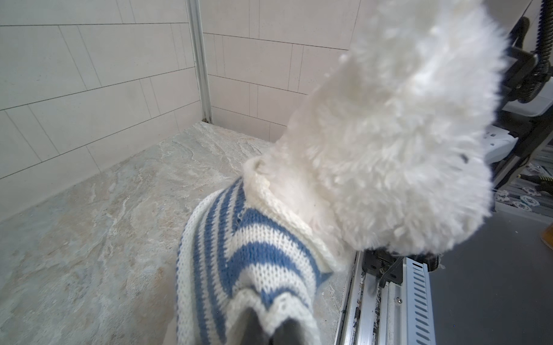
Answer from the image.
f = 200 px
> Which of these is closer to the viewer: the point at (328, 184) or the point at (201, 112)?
The point at (328, 184)
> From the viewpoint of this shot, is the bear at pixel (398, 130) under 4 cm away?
No
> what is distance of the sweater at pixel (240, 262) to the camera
About 8.4 cm
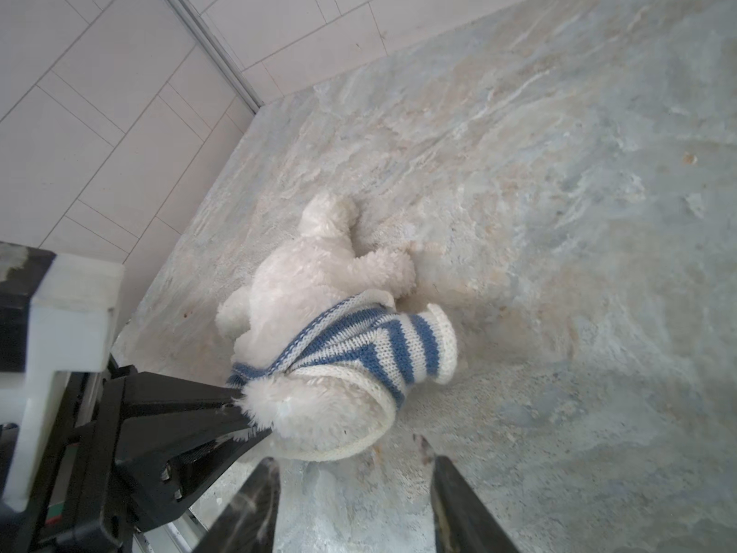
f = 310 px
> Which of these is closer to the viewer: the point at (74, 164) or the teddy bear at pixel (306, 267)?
The teddy bear at pixel (306, 267)
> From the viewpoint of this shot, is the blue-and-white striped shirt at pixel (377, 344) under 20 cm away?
Yes
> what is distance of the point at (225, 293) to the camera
About 46.7 cm
